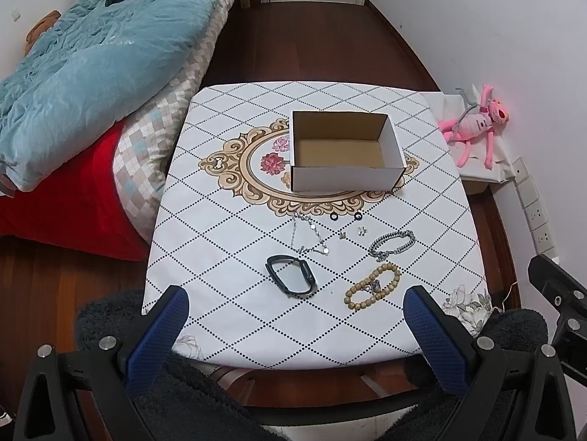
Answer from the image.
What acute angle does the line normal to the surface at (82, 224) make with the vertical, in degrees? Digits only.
72

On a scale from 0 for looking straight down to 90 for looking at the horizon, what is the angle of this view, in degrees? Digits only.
23

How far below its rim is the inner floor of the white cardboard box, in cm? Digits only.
6.5

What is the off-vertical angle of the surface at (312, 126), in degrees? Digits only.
8

